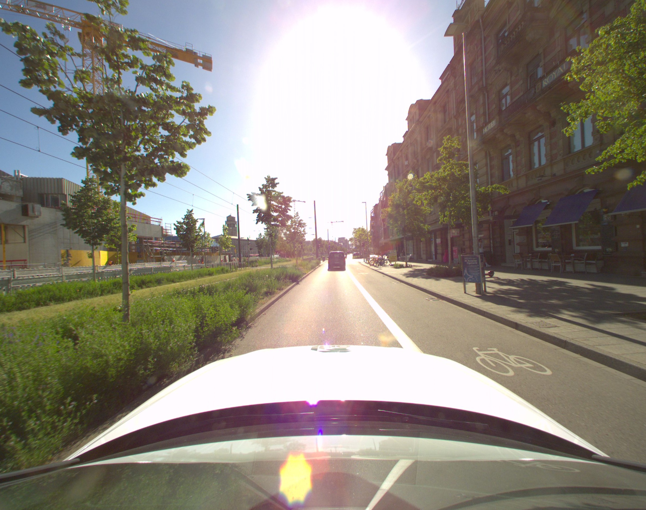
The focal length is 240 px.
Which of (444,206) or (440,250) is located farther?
(440,250)

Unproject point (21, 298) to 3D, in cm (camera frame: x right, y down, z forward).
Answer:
(-1147, 166, 905)

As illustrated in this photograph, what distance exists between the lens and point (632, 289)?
6708 millimetres

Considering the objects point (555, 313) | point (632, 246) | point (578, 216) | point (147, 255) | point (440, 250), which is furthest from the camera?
point (147, 255)

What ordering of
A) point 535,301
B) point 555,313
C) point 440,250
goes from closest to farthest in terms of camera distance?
point 555,313 → point 535,301 → point 440,250

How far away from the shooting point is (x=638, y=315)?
4627mm

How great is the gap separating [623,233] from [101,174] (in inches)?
627

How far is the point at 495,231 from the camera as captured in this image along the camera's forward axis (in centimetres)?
1667

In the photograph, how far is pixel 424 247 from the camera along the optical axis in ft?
93.9

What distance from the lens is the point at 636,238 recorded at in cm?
882

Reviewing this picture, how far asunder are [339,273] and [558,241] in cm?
1262

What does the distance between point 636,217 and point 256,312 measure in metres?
13.5

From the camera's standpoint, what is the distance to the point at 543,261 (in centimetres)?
1246

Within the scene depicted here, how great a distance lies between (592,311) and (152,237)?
47.9 metres

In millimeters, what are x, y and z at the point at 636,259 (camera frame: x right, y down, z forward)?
(11400, 202, 8912)

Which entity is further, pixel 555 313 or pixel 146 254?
pixel 146 254

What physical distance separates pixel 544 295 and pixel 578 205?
7088 millimetres

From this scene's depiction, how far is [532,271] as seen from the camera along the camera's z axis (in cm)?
1204

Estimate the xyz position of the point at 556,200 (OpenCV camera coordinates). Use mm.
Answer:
(11527, -2624, 12161)

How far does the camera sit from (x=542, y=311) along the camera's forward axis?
5.27 meters

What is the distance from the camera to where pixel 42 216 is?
23937mm

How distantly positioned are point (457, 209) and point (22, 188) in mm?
64234

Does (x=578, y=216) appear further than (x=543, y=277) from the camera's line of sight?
Yes
